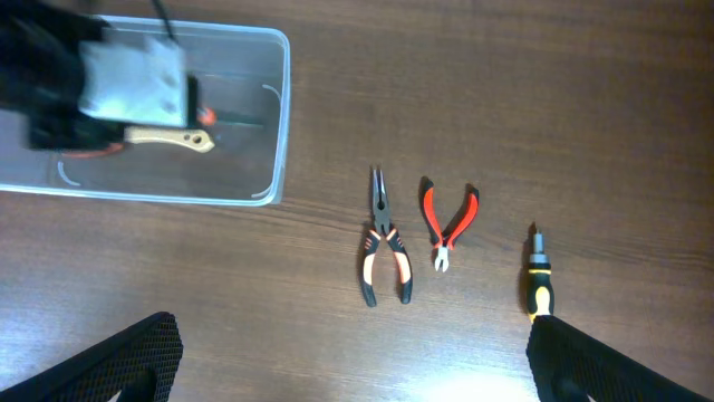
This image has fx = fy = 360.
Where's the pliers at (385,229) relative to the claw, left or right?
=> right
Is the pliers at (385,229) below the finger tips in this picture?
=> no
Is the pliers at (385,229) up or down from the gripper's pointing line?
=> down
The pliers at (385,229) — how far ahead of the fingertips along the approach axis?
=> 32 cm
